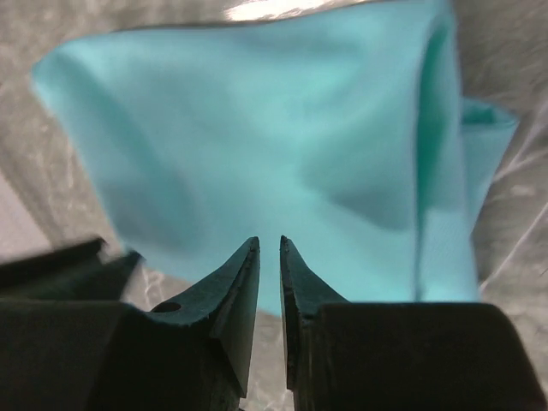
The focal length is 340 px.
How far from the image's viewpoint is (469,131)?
14.2 centimetres

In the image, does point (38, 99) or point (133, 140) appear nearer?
point (133, 140)

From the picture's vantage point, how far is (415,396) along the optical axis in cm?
2.9

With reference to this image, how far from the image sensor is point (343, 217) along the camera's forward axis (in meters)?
0.193

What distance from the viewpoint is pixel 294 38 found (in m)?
0.156

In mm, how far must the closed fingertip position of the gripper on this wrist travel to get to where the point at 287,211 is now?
63

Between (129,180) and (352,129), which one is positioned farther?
(129,180)

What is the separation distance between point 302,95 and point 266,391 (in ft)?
1.230

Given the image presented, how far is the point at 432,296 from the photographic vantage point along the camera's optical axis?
20.0 cm

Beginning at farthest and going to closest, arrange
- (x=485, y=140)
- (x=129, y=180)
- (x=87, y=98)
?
(x=129, y=180)
(x=87, y=98)
(x=485, y=140)

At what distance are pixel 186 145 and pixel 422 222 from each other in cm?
15.1

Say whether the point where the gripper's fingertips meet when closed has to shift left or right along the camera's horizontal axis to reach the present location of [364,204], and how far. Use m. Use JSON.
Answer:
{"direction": "right", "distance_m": 0.051}

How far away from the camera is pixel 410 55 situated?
136 mm

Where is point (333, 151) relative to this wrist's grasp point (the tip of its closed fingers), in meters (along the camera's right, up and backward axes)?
(0.033, 0.046, -0.027)

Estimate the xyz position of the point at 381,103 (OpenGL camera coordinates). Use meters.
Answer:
(0.046, 0.046, -0.152)

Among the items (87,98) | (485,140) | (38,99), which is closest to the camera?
(485,140)

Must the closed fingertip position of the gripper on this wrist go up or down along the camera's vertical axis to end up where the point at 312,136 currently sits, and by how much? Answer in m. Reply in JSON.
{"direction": "up", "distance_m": 0.054}

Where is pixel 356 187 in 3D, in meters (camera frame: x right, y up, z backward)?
(0.041, 0.009, -0.181)

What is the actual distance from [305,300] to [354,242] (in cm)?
12.4

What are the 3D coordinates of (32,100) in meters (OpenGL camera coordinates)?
(-0.225, 0.093, -0.301)

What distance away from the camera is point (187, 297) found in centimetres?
8.3

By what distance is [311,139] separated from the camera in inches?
7.03

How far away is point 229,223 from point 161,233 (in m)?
0.066

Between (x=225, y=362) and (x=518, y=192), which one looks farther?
(x=518, y=192)

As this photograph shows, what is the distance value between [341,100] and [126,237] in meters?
0.212

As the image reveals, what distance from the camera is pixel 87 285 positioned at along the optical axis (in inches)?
7.88
